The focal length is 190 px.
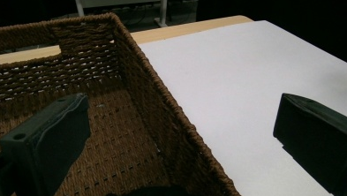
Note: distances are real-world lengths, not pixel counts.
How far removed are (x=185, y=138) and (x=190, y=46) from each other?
361 millimetres

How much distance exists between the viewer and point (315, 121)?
7.1 cm

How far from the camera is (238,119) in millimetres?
335

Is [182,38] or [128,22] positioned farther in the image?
[128,22]

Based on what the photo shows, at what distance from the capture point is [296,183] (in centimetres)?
26.5

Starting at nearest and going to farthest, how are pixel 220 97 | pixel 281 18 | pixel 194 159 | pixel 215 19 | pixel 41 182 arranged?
pixel 41 182, pixel 194 159, pixel 220 97, pixel 215 19, pixel 281 18

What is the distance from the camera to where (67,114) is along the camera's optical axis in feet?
0.247

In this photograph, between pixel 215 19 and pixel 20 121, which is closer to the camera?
pixel 20 121

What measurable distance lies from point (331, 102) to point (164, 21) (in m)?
1.731

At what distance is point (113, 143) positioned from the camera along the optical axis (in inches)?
10.75

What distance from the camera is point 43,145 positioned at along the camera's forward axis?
61 millimetres

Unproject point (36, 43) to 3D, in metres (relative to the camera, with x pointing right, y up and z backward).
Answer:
(-0.193, 0.077, -0.265)

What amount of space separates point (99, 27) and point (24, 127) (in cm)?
26.9

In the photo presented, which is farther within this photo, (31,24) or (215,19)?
(215,19)

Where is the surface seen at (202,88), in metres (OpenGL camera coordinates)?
(0.058, 0.018, -0.381)

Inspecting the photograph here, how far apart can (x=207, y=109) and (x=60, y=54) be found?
25.7 cm

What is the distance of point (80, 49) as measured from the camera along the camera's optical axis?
30.1 centimetres

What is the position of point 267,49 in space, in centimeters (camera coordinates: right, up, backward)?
(25.6, 13.3, -52.4)

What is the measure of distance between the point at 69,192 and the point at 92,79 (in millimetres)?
195

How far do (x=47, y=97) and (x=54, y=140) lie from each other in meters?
0.298

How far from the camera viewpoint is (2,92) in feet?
0.930

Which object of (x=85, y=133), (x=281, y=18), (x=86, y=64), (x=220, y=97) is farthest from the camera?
(x=281, y=18)

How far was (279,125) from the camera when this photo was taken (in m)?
0.090
